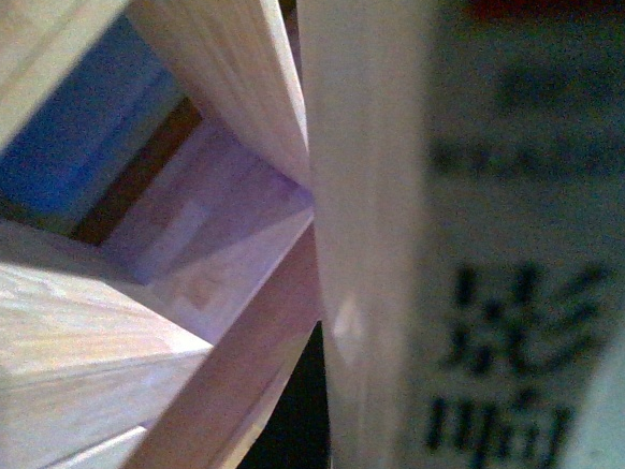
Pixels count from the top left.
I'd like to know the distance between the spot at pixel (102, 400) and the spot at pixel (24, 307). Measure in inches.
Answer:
5.6 in
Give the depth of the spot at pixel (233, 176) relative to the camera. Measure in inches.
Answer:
30.3 in
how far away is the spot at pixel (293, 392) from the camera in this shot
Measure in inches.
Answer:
2.9 in
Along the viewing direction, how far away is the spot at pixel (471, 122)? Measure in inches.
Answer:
1.8 in
